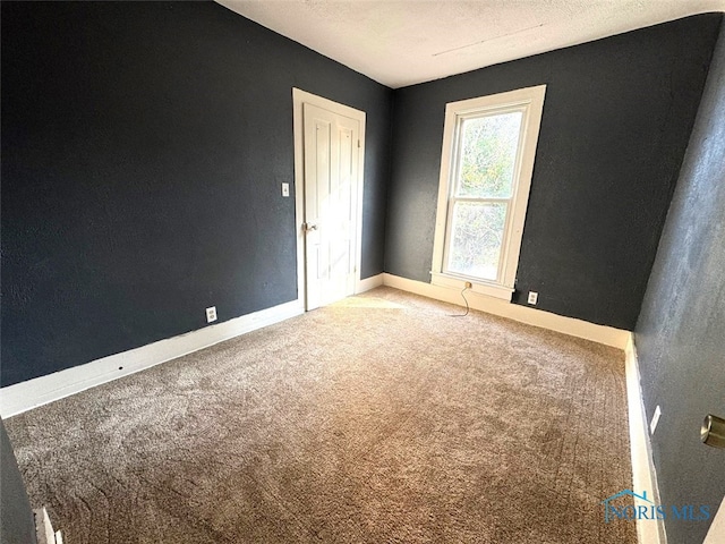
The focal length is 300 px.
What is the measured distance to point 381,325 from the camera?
2865mm

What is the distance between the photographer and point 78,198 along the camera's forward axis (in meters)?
1.71

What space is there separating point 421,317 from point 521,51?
2.56 meters

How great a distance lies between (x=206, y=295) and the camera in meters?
2.35

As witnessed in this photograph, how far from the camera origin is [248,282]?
2.60 m

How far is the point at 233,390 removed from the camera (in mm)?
1879

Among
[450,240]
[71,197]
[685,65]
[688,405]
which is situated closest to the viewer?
[688,405]

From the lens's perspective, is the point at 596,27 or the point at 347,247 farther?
the point at 347,247

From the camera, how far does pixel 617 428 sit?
1.63 m

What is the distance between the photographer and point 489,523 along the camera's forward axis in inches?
44.9

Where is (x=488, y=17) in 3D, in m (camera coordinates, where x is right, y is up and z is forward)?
(0.90, 1.80, 2.11)

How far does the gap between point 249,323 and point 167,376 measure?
2.54 feet

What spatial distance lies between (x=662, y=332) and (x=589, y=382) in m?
0.58

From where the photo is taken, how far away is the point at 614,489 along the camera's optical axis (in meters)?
1.29

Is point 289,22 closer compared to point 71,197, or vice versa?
point 71,197

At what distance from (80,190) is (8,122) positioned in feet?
1.27

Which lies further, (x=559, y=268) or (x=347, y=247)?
(x=347, y=247)

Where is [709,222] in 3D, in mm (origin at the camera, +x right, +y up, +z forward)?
(1586, 225, 1361)

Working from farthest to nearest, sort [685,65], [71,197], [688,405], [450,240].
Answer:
1. [450,240]
2. [685,65]
3. [71,197]
4. [688,405]

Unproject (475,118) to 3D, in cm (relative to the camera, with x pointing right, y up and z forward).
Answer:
(118, 160, 311)

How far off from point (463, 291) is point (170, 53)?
10.7 feet

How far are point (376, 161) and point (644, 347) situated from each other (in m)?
3.01

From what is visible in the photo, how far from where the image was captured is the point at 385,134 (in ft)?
12.0
